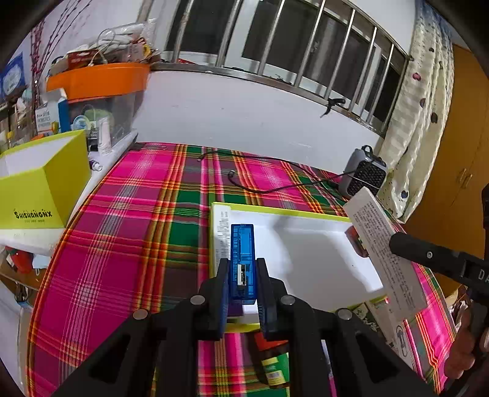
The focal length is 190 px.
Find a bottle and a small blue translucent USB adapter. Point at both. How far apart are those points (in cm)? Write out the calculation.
Bottle: pixel (272, 363), depth ≈ 11.6 cm
Small blue translucent USB adapter: pixel (242, 260), depth ≈ 11.7 cm
Difference across the image ≈ 9.5 cm
Depth difference = 11.7 − 11.6 = 0.1 cm
Total distance = √(difference across the image² + depth difference²) = √(9.5² + 0.1²) = 9.5 cm
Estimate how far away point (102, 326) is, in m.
0.118
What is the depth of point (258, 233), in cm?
26.2
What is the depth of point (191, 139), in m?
0.596
